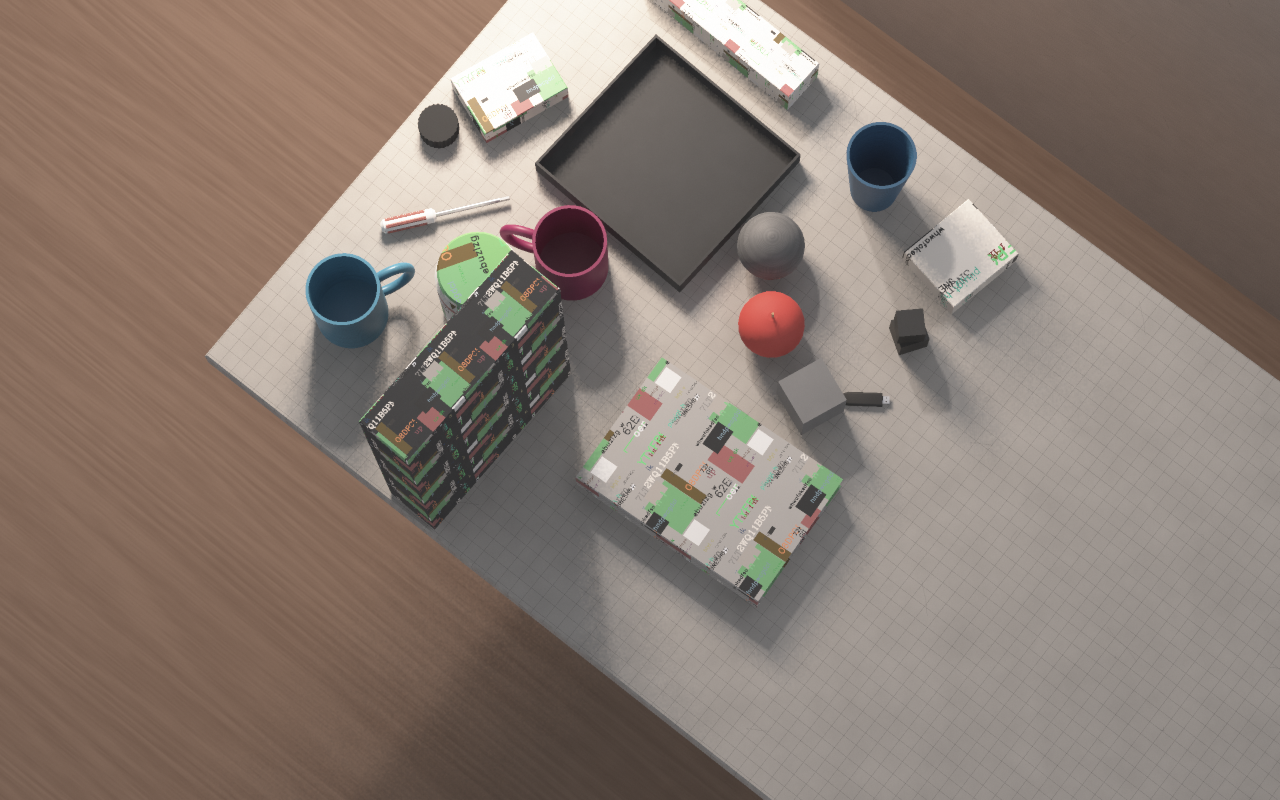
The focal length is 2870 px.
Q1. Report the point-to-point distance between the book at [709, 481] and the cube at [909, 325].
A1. 0.25 m.

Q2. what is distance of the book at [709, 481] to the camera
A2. 2.76 m.

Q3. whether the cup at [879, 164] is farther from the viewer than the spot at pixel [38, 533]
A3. No.

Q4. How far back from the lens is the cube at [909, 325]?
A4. 2.77 m.

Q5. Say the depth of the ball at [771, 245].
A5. 2.78 m.

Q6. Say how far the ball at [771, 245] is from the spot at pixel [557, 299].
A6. 0.32 m.

